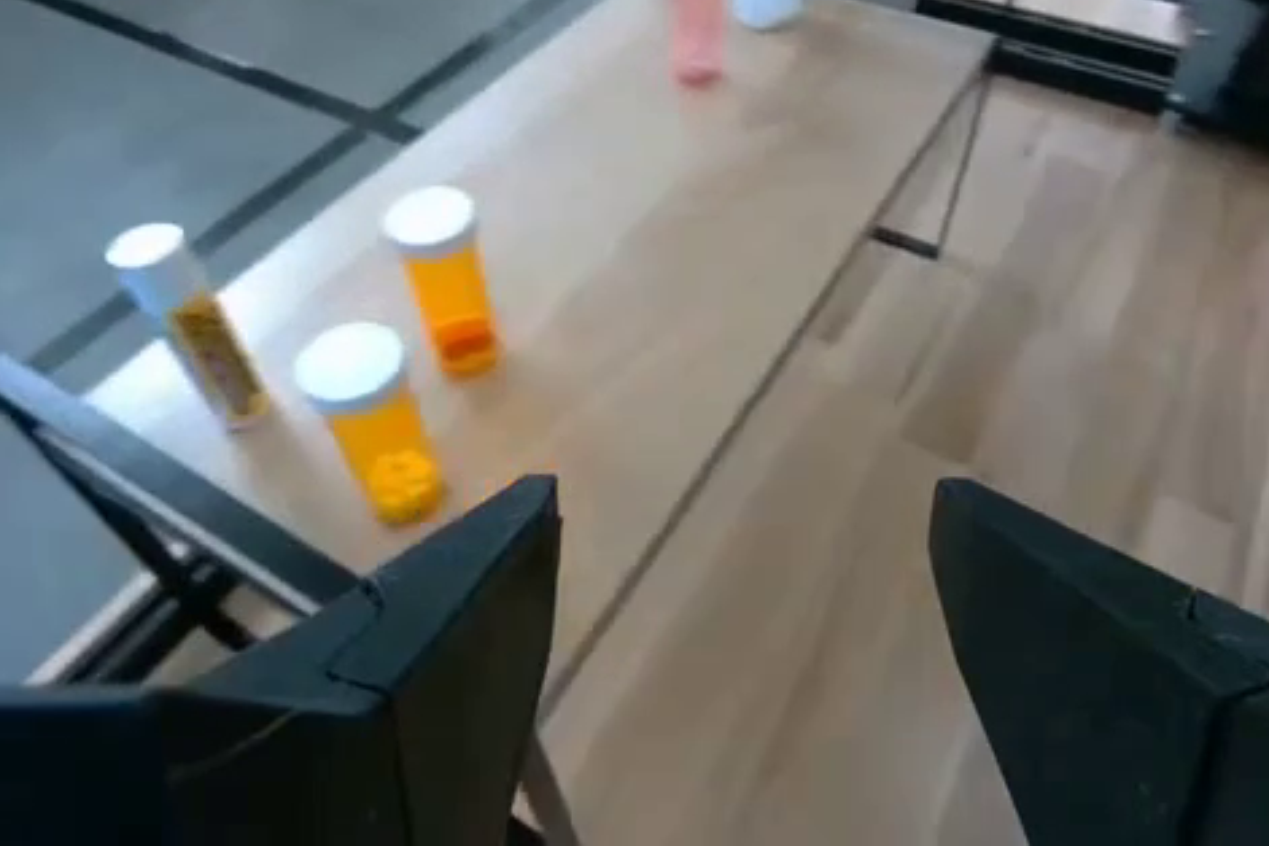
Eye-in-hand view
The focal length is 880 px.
What's the camera depth reading for the yellowish bottle @ x=351, y=365?
1) 22.0 centimeters
2) 12.5 centimeters
1
Is the yellowish bottle @ x=351, y=365 small enough across to fit a 5 centimeters opening?
1) Yes
2) No
1
